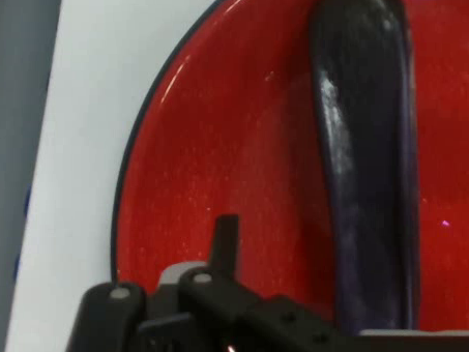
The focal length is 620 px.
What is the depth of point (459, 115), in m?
0.239
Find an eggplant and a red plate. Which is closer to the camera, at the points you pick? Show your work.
Eggplant: pixel (364, 132), depth ≈ 21.5 cm
Red plate: pixel (209, 174), depth ≈ 24.9 cm
Comparison: 21.5 < 24.9
Closer to the camera: eggplant
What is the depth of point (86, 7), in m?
0.272
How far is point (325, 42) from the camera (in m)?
0.222
